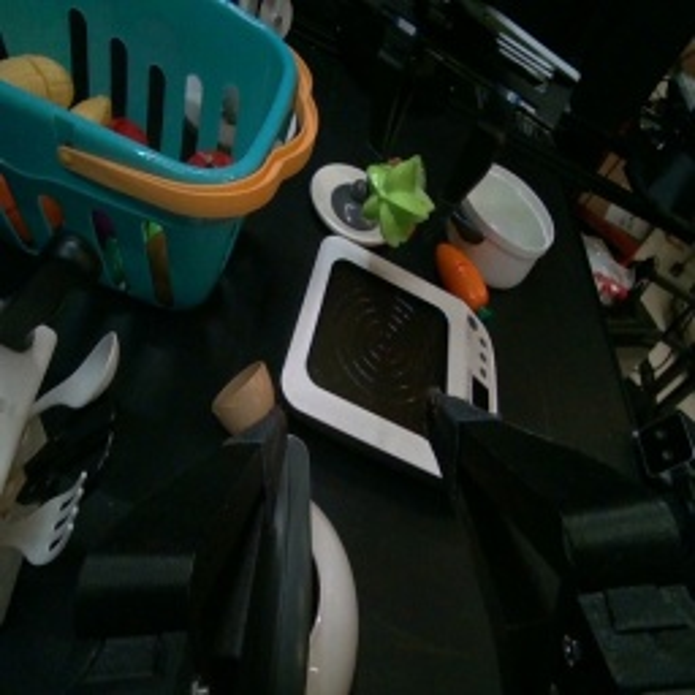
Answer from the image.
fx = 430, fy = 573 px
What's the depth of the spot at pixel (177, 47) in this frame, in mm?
335
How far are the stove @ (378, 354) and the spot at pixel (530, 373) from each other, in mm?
185
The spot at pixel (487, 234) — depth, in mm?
433
